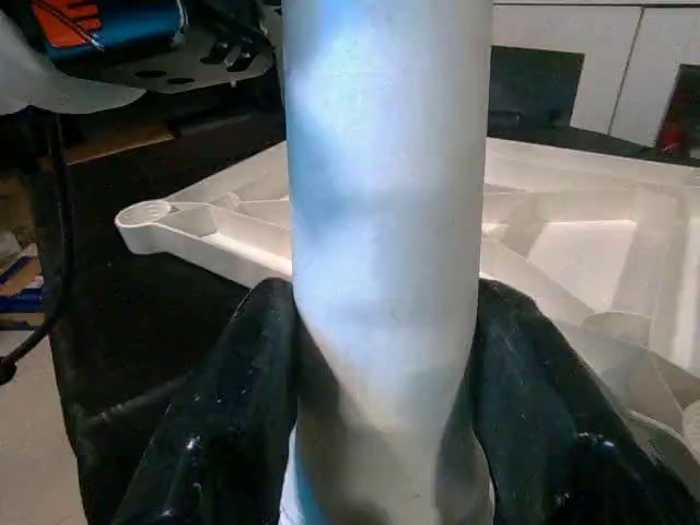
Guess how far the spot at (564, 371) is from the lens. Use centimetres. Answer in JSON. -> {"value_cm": 6.9}
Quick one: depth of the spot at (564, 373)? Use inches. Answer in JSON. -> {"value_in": 2.7}
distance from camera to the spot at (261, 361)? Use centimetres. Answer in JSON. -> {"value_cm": 7.3}
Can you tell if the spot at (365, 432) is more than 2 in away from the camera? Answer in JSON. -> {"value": true}
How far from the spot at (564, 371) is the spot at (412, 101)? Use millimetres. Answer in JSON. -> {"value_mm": 50}
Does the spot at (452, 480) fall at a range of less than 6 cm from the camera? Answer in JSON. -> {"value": false}
